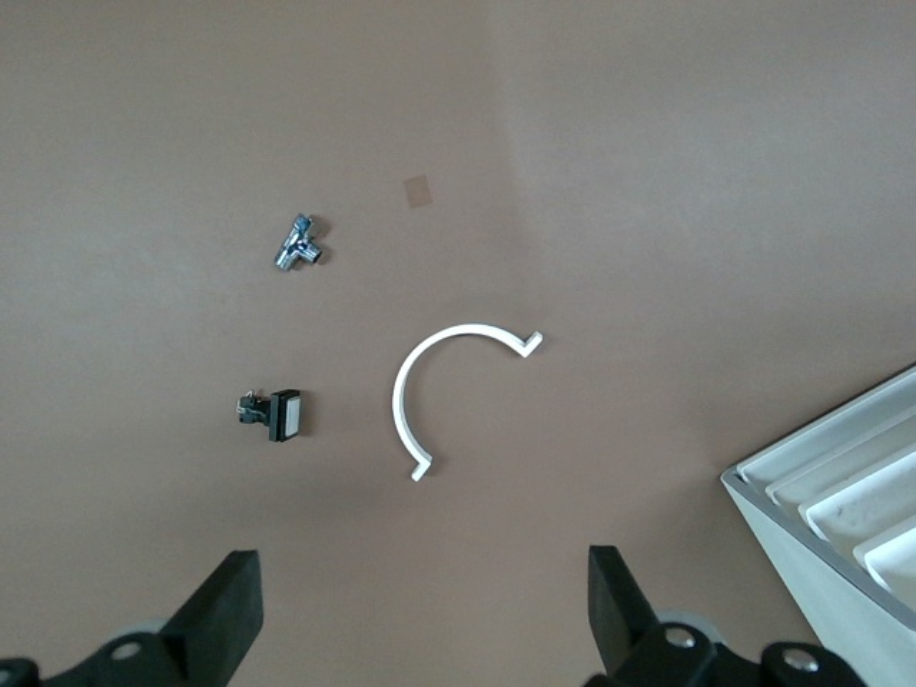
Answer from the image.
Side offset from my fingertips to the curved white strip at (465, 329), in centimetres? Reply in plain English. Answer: Centering the tool tip on the curved white strip at (465, 329) calls for a sideways translation of 1.3 centimetres to the right.
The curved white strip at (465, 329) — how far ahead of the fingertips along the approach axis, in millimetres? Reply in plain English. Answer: For the fingertips to be even with the curved white strip at (465, 329), the arm must advance 412 millimetres.
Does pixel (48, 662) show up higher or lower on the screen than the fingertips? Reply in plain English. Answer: In the picture, pixel (48, 662) appears lower than the fingertips.
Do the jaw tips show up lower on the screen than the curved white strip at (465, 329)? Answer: Yes.
